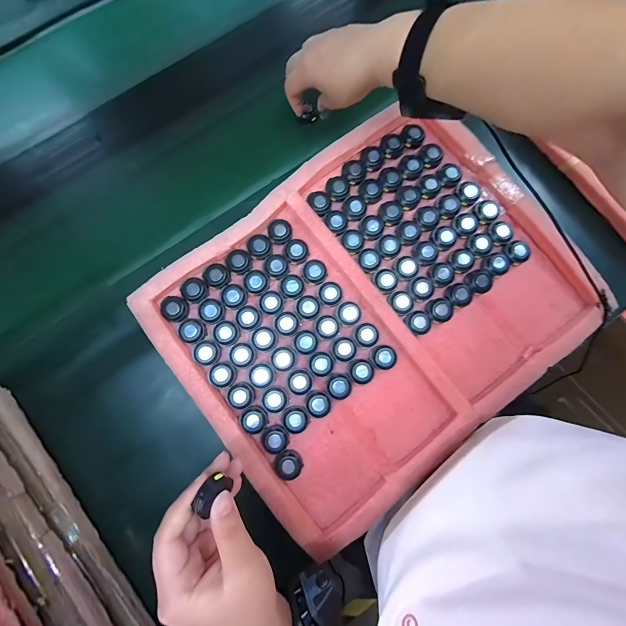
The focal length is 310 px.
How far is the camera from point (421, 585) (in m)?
0.24

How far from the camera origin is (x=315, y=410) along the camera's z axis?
346 millimetres

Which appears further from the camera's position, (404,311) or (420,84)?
(404,311)

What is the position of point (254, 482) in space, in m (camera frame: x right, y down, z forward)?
(-0.063, 0.180, 0.331)

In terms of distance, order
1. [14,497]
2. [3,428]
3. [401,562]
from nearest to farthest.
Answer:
[401,562], [14,497], [3,428]

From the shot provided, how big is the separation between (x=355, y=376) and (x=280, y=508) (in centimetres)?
16.0

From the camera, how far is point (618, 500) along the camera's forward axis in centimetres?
18.3

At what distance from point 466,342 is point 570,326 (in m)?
0.13

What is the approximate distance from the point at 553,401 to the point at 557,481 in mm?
717

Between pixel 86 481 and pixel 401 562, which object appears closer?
pixel 401 562

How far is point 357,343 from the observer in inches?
14.16

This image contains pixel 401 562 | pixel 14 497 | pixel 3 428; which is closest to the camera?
pixel 401 562

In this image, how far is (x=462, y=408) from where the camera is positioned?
34.8cm

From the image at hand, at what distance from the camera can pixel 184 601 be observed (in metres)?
0.20

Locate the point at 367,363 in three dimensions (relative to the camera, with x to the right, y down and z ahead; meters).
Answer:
(0.063, 0.059, 0.358)

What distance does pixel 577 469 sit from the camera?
0.691 feet

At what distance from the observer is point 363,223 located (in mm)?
380

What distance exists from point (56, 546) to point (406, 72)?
554 millimetres

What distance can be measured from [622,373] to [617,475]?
53.5 centimetres

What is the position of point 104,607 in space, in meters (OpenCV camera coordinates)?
(-0.203, 0.285, 0.302)

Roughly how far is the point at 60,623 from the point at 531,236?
62.9cm

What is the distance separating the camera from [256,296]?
36.8 centimetres
